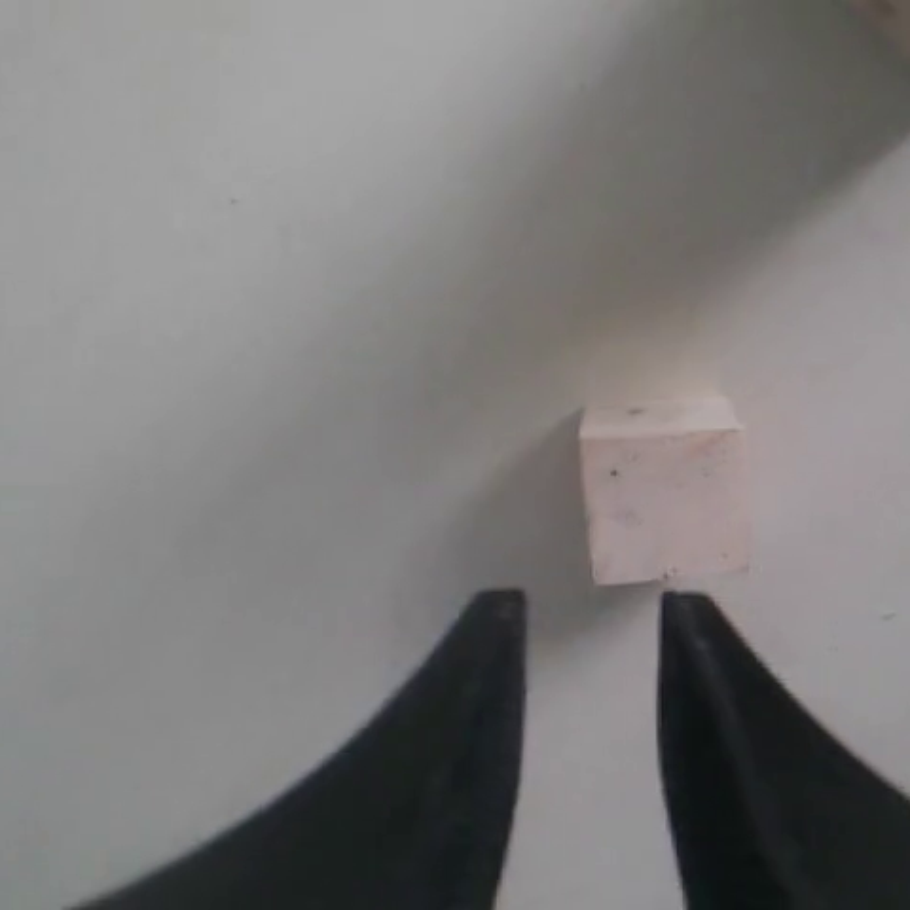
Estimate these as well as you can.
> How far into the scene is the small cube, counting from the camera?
~9 inches
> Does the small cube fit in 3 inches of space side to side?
yes
